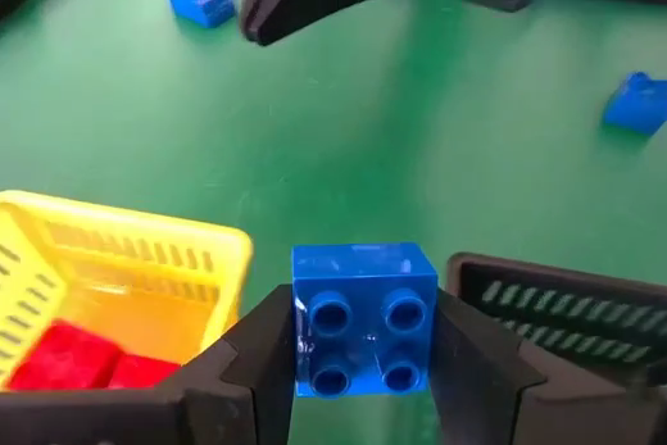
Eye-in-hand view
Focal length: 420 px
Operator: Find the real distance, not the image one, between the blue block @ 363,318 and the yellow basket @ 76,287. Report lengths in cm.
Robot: 17.1 cm
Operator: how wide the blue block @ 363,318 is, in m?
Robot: 0.030 m
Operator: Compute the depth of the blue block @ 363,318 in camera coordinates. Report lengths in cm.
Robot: 8.8 cm
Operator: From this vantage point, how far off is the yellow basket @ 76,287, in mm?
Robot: 201 mm
